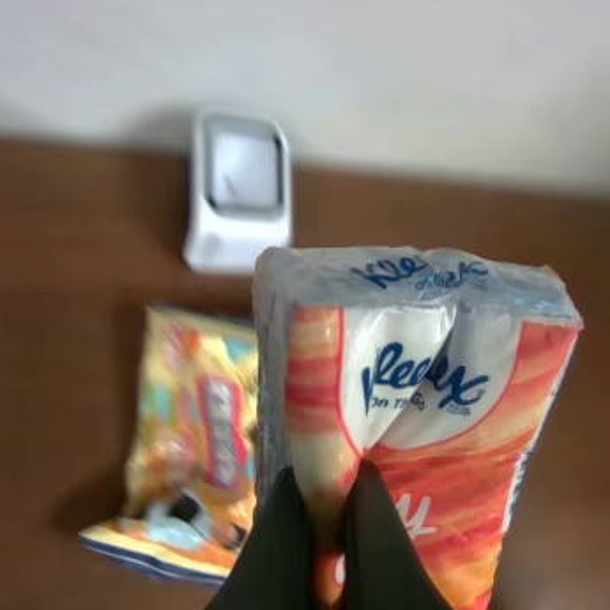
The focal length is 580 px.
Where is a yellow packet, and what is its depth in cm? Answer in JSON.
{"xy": [177, 533], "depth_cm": 38.6}
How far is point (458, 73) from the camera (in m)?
0.58
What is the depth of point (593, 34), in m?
0.57
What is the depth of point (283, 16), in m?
0.47
